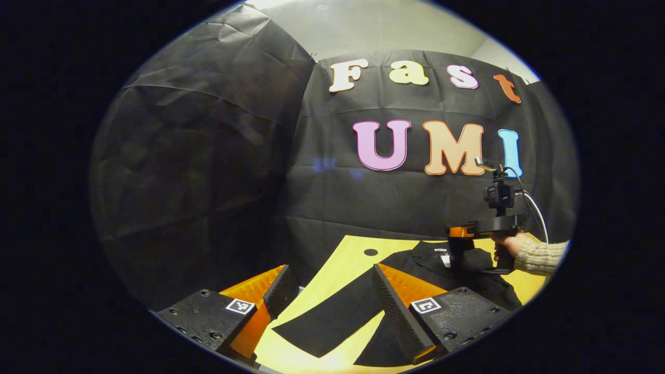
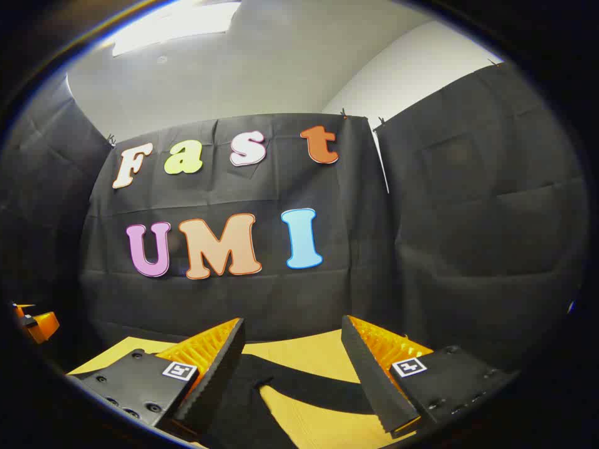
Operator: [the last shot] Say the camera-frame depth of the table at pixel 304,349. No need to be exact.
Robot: 632 millimetres.
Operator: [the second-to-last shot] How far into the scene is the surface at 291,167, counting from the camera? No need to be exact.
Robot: 906 millimetres.
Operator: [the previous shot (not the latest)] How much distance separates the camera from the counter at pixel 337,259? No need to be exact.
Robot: 492 millimetres.
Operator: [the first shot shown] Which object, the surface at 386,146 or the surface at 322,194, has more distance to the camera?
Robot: The surface at 322,194.
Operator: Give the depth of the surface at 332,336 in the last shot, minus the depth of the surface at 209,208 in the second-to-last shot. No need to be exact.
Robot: 358 millimetres.
